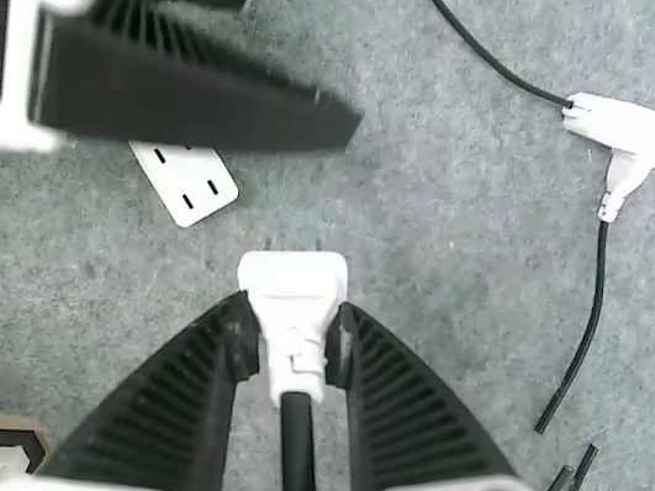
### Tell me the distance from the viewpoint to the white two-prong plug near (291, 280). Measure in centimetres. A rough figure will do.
13 centimetres

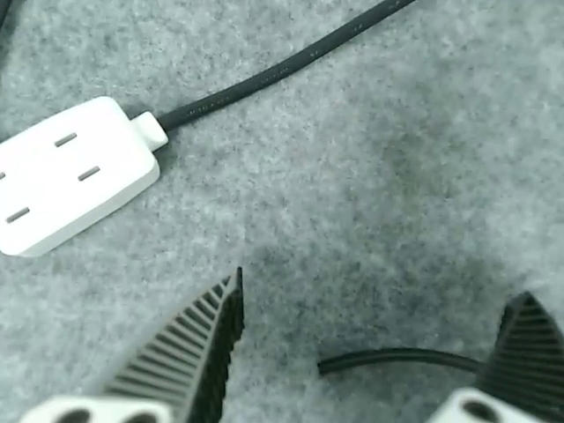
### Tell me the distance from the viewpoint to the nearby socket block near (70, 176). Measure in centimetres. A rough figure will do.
11 centimetres

